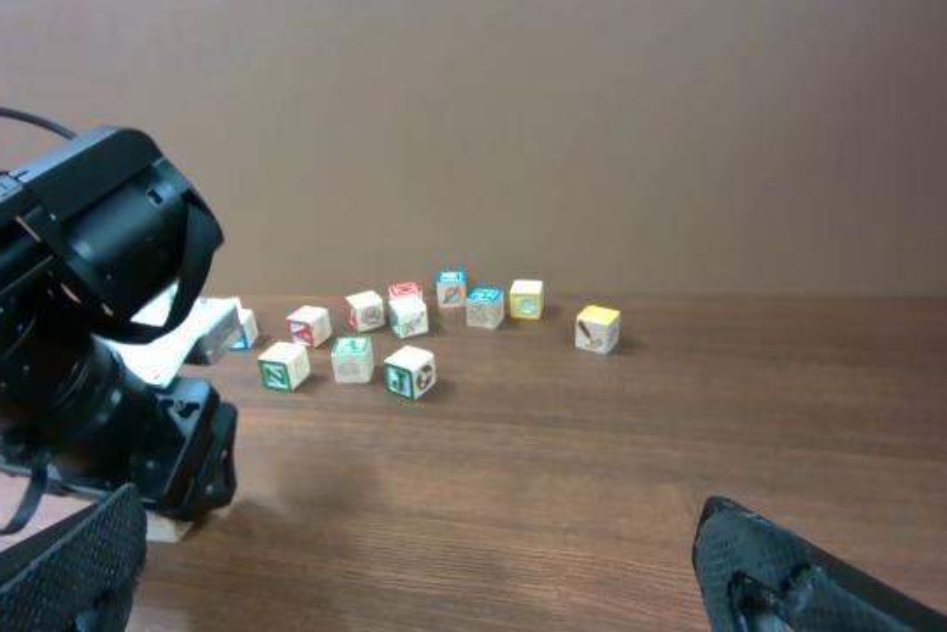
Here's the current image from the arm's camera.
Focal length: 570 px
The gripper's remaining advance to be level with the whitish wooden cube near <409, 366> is thirteen inches.
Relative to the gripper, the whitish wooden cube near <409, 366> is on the left.
